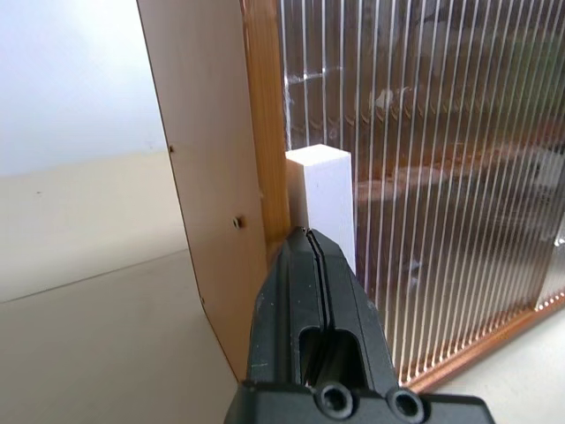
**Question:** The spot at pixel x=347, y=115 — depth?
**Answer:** The camera is separated from the spot at pixel x=347, y=115 by 4.2 inches.

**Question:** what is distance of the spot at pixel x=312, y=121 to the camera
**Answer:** Relative to the camera, the spot at pixel x=312, y=121 sits at a depth of 4.0 inches.

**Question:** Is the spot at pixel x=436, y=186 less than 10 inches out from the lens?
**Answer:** yes

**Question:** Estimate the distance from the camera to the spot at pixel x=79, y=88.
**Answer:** In this image, the depth of the spot at pixel x=79, y=88 is roughly 20.3 inches.

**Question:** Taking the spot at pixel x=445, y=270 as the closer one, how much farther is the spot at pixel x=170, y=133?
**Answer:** The difference in camera distance, the spot at pixel x=170, y=133 minus the spot at pixel x=445, y=270, is 1.0 inches.

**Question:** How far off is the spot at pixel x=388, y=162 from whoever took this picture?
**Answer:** The distance between the lens and the spot at pixel x=388, y=162 is 4.9 inches.

